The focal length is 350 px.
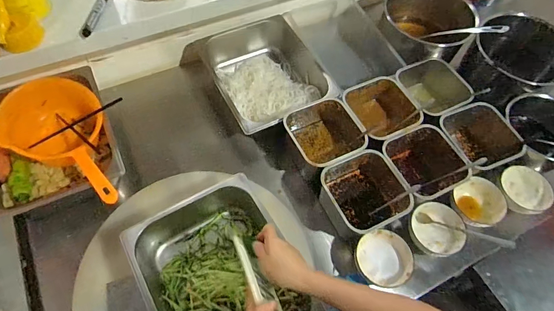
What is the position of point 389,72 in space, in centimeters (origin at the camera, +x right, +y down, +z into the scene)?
(31.8, -23.4, 99.0)

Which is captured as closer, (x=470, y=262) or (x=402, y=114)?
(x=470, y=262)

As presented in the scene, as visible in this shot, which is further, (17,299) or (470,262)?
(470,262)

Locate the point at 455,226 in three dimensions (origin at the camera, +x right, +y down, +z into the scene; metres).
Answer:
(0.385, 0.154, 0.756)

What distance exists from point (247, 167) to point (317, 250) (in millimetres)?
277

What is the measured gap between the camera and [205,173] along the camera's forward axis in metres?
0.816

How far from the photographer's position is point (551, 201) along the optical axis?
0.818 meters

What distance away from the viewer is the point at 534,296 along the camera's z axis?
750 millimetres

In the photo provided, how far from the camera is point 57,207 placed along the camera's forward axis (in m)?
0.770

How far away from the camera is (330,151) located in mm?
855

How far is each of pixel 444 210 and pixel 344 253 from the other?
24.1cm

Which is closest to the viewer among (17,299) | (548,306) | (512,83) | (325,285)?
(325,285)

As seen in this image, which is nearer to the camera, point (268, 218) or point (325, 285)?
point (325, 285)

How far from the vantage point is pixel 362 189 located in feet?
2.637

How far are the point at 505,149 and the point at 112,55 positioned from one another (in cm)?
99.4

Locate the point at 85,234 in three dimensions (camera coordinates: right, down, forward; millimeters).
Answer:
(-416, 172, 762)

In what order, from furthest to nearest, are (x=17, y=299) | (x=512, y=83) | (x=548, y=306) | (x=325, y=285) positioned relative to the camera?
(x=512, y=83)
(x=548, y=306)
(x=17, y=299)
(x=325, y=285)

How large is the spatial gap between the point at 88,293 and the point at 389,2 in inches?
43.10

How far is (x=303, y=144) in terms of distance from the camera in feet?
2.813

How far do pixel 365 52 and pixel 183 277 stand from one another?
787 millimetres

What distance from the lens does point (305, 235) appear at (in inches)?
30.55

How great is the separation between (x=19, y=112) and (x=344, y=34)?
34.20 inches

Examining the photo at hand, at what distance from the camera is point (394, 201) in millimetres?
770
